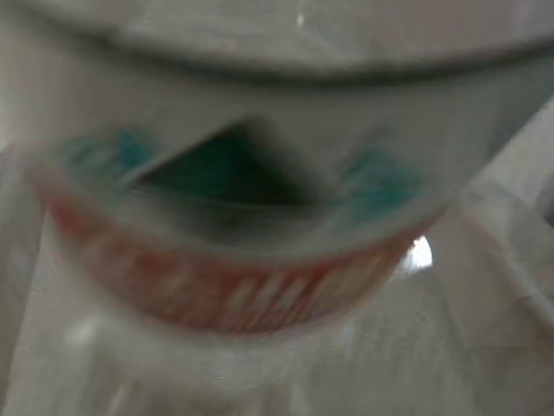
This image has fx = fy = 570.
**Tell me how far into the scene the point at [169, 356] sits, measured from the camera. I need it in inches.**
Depth: 5.7 inches.

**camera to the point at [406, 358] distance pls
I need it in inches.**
Roughly 6.1 inches.

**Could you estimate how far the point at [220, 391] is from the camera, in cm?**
It's 14.3 centimetres away.

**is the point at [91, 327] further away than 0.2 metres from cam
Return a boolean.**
false

